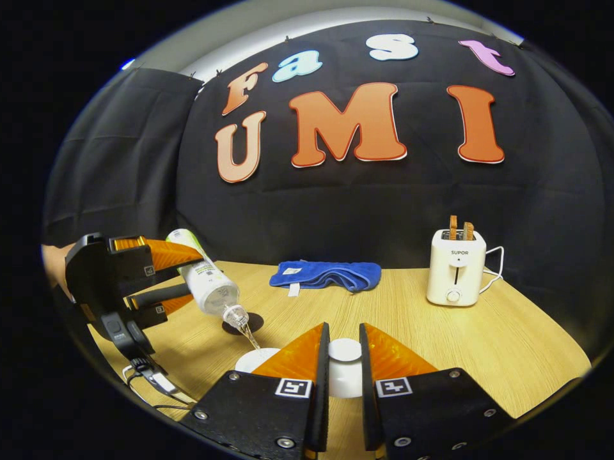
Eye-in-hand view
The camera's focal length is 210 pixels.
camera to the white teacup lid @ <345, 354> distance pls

100 mm.

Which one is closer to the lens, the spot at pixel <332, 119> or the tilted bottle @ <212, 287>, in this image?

The tilted bottle @ <212, 287>.

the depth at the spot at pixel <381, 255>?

560 mm.

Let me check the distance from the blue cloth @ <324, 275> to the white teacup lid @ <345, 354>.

416 mm.

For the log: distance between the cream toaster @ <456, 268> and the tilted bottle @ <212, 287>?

369 mm.

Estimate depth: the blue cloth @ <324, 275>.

512 mm.

